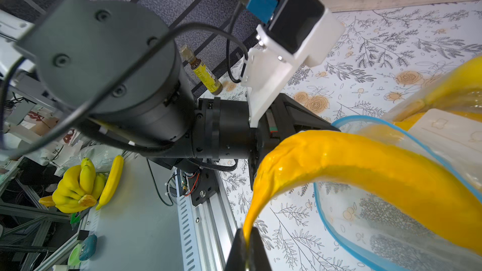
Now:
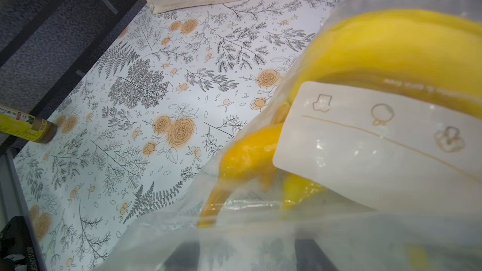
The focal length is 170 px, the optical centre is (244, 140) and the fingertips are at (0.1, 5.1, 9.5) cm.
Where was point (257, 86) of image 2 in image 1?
[394, 83]
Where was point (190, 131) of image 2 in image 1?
[324, 106]
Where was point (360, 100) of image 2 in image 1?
out of view
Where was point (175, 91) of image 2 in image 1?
[314, 77]
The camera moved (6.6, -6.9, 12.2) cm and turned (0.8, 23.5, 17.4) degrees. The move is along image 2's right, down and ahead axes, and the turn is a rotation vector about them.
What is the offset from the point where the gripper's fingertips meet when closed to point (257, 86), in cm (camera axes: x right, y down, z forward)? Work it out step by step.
In image 1: (394, 83)
Lens distortion: small, but non-square pixels can throw off triangulation
Depth ≈ 23.9 cm
Right of the camera ≈ 1.8 cm
Down from the camera ≈ -7.0 cm
From the fingertips = (right, down, depth) − fingertips = (1.8, -7.0, 23.9) − (0.1, 5.1, 9.5) = (1.7, -12.1, 14.4) cm
Between the fingers? no
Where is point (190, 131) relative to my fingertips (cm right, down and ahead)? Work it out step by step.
In image 1: (324, 106)
Lens distortion: small
Corrected for the turn = (324, 106) rotated by (-0.8, -23.5, -17.4) degrees = (238, 101)
Shift in x = 238 − 190 = 48 px
Pixels from centre = 238 − 244 = -6 px
Depth = (focal length × move right − pixels from centre × move ahead) / shift = (170 × 6.6 − (-6) × 12.2) / 48 = (1122 − (-73.2)) / 48 = 1195.2 / 48 = 24.9 cm
Right of the camera = (x − centre x) × depth / focal length = (190 − 244) × 24.9 / 170 = -7.9 cm
Down from the camera = (y − centre y) × depth / focal length = (131 − 140) × 24.9 / 170 = -1.3 cm
From the fingertips = (right, down, depth) − fingertips = (-7.9, -1.3, 24.9) − (0.1, 5.1, 9.5) = (-8.0, -6.4, 15.4) cm
Between the fingers? no
